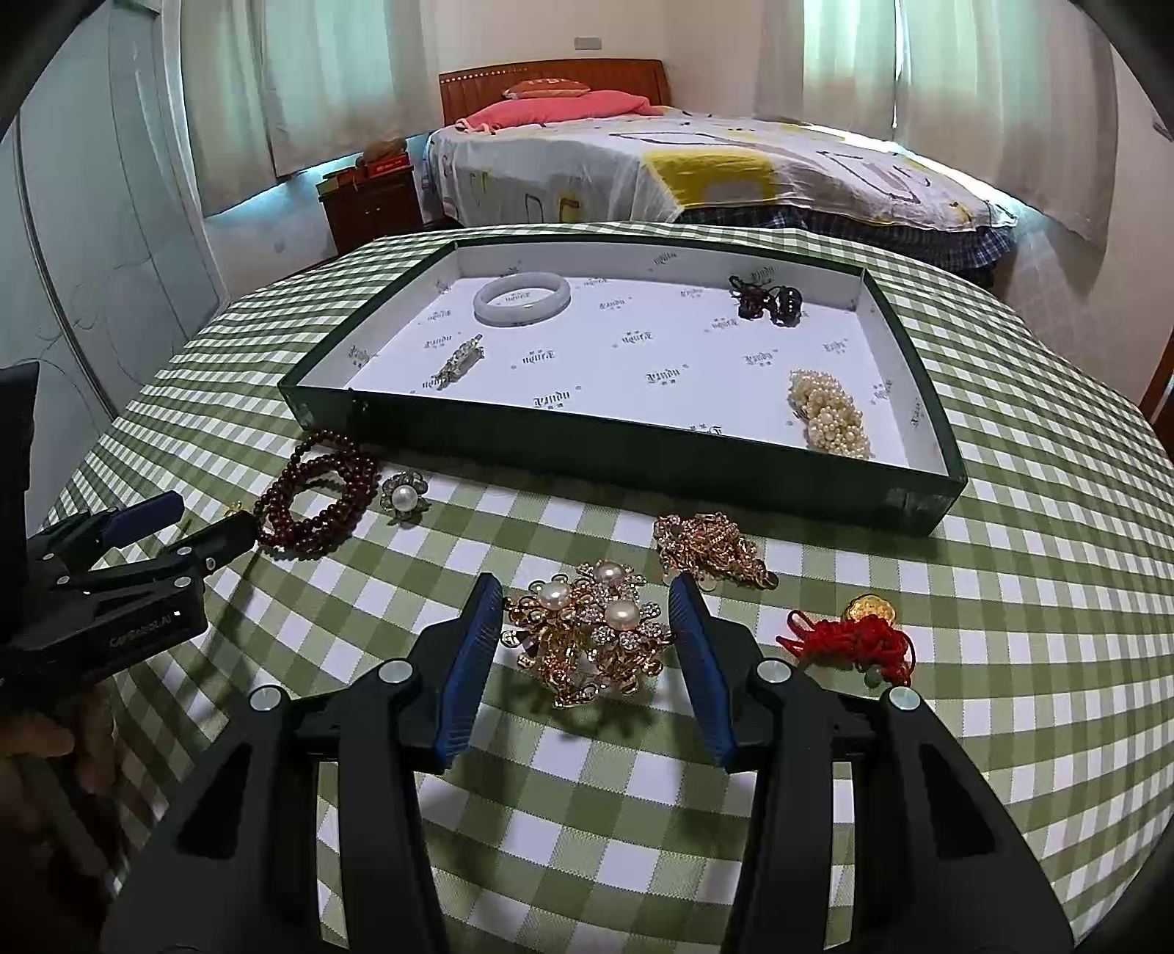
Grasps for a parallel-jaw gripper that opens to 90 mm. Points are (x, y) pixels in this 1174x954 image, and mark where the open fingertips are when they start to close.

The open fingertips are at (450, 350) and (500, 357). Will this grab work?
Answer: Yes

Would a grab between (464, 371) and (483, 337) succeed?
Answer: No

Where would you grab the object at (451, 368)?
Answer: [[443, 358], [486, 368]]

